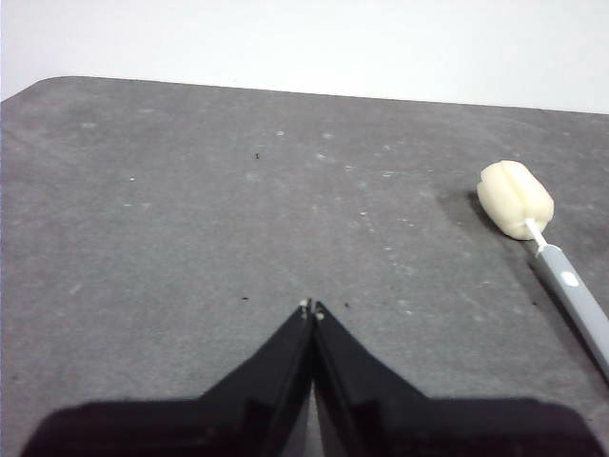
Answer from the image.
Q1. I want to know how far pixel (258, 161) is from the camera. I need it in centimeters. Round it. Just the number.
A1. 48

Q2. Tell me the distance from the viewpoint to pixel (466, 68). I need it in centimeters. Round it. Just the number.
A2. 69

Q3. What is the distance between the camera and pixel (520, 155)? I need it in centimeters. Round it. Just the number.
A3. 58

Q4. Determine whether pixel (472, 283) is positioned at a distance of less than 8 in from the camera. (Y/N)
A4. N.

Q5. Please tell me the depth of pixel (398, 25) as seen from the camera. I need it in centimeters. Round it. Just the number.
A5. 65

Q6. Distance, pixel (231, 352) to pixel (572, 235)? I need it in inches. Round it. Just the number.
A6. 14

